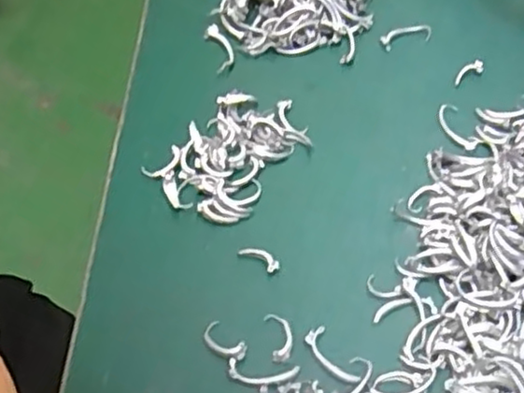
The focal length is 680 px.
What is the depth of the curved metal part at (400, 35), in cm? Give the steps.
Edge pixels: (380, 43), (430, 27)
Real size ≈ 3.1 cm
Size in the image = √((430 − 380)² + (43 − 27)²) = 52 px
Depth = focal length × real size ÷ size in the image = 680 × 3.1 ÷ 52 = 40.5 cm
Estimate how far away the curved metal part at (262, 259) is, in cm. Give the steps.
Edge pixels: (240, 249), (278, 272)
Real size ≈ 2.1 cm
Size in the image = √((278 − 240)² + (272 − 249)²) = 44 px
Depth = focal length × real size ÷ size in the image = 680 × 2.1 ÷ 44 = 32.5 cm
